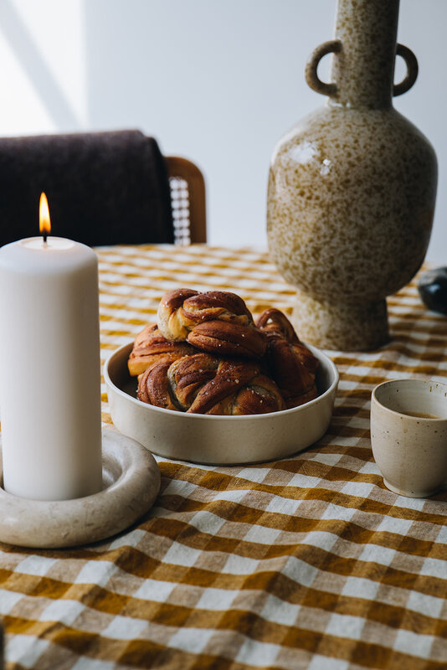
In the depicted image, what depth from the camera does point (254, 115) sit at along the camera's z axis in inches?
115

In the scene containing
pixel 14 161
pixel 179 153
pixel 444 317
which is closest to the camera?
pixel 444 317

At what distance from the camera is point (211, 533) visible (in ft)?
1.88

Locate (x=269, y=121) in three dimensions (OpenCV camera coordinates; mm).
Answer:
(187, -856, 2918)

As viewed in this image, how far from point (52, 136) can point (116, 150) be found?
0.44 ft

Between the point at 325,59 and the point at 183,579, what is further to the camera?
the point at 325,59

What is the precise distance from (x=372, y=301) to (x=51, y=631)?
0.65 m

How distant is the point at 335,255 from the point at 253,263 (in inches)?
16.4

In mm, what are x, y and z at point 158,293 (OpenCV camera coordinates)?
(-104, -66, 1164)

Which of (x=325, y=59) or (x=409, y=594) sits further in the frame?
(x=325, y=59)

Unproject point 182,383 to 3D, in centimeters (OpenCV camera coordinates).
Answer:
(-4, 4, 66)

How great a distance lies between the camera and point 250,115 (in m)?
2.93

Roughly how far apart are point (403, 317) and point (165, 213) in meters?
0.64

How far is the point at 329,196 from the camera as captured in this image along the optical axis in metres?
0.89

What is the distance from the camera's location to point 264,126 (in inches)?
115

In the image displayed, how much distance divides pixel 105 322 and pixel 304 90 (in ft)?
6.77

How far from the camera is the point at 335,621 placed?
1.57ft

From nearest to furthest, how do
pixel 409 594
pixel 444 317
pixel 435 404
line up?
pixel 409 594 → pixel 435 404 → pixel 444 317

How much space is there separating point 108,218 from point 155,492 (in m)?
1.03

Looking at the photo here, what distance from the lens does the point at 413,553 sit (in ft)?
1.83

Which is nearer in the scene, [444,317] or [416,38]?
[444,317]

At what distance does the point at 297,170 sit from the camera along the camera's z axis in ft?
2.97

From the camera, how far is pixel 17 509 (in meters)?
0.53
